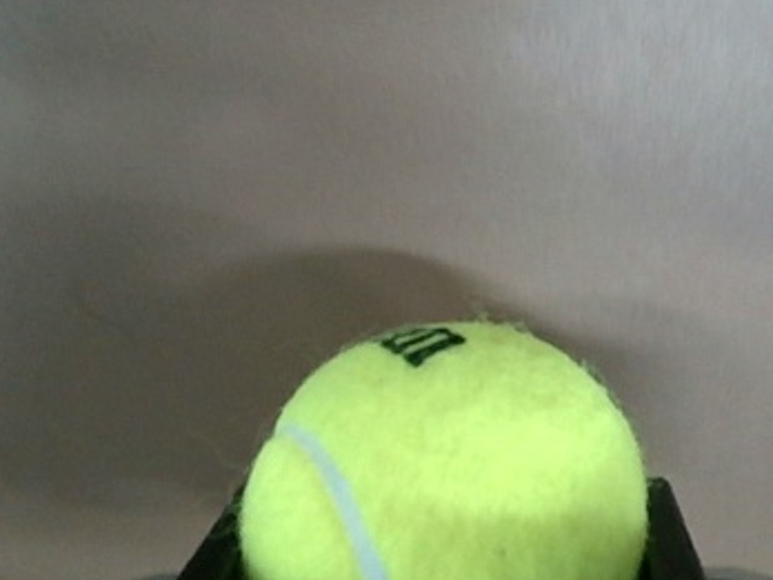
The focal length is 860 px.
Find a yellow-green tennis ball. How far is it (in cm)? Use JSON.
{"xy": [445, 503], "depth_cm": 12.4}
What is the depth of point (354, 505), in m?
0.123
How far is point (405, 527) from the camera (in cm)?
12.2
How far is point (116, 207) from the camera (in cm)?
16.5
